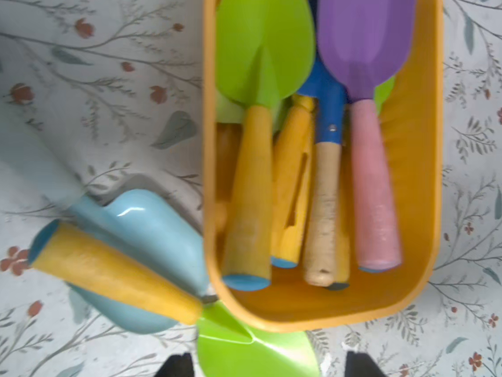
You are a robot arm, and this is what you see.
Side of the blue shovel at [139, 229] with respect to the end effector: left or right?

Left.

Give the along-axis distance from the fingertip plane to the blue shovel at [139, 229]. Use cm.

10 cm.

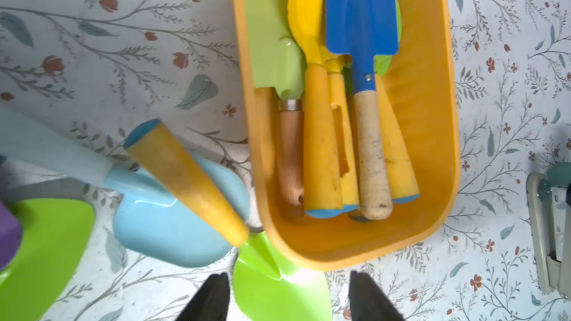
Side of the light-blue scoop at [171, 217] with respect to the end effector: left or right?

Left.

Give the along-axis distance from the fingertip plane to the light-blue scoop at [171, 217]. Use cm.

7 cm.

